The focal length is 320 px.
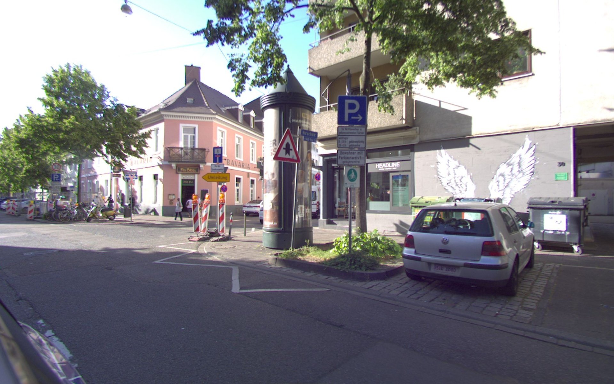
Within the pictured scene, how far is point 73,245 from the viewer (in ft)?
33.9

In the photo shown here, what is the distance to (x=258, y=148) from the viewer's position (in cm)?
3560

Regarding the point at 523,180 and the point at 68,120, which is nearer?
the point at 523,180

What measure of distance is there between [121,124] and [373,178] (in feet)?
67.4

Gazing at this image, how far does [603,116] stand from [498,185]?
3.05 metres

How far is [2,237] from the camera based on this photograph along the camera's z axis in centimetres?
1321

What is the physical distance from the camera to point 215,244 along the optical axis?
10.7m

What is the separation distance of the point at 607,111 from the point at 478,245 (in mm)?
7459

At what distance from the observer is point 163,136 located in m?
26.0

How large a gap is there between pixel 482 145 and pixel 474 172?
0.87 metres

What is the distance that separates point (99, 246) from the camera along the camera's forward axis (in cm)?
1014

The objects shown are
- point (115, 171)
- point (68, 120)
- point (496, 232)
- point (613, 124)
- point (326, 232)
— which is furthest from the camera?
point (115, 171)

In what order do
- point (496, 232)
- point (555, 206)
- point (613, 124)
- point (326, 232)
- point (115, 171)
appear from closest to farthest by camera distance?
1. point (496, 232)
2. point (555, 206)
3. point (613, 124)
4. point (326, 232)
5. point (115, 171)

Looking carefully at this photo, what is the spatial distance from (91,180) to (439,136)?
4011 centimetres

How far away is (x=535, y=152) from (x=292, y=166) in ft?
23.9

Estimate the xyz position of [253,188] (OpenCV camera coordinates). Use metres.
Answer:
(-5.34, -0.19, 34.59)

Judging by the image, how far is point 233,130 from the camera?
30.2m

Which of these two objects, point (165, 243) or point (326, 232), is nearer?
point (165, 243)

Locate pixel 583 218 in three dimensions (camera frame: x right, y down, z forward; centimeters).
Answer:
(709, 67, 804)

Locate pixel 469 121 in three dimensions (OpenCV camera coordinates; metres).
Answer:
(5.67, -2.28, 10.83)

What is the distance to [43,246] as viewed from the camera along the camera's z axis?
33.6ft

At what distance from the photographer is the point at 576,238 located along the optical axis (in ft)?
26.7

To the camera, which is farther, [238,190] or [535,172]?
[238,190]
